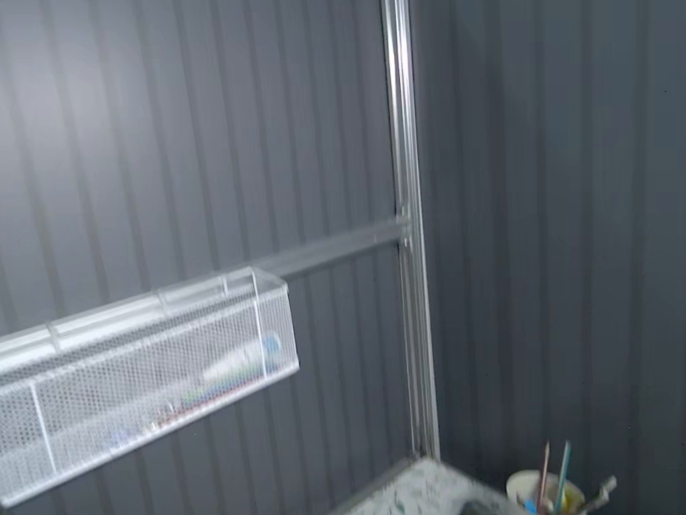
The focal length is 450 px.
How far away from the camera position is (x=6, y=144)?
16.88 inches

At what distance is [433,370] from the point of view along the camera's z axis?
0.991m

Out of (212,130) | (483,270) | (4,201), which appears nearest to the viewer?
(4,201)

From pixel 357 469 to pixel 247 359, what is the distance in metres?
0.441

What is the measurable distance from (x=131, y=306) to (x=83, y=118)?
223 mm

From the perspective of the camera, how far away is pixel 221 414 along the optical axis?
671 millimetres

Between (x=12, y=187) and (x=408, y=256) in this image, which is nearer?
(x=12, y=187)

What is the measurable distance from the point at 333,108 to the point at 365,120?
0.078 meters

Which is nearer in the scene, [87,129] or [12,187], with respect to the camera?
[12,187]

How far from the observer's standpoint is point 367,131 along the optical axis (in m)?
0.843

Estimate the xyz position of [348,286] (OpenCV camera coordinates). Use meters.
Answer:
(0.002, 0.050, 0.848)

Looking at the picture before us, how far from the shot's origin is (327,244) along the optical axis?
2.579 feet

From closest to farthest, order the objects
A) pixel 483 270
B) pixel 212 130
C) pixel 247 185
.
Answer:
pixel 212 130, pixel 247 185, pixel 483 270

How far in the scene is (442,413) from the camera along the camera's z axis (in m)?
1.004

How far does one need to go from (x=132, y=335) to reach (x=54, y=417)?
0.138 meters

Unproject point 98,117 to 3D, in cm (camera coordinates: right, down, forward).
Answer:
(-29.6, -16.1, 50.0)

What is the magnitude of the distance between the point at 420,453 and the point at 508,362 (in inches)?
11.71

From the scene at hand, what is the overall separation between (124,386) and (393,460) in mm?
686

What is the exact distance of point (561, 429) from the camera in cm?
83.8

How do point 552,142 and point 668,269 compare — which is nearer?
point 668,269

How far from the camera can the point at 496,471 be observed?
0.946 metres

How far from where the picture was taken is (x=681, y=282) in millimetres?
687

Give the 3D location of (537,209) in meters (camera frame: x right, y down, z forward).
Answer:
(0.277, -0.066, 0.781)
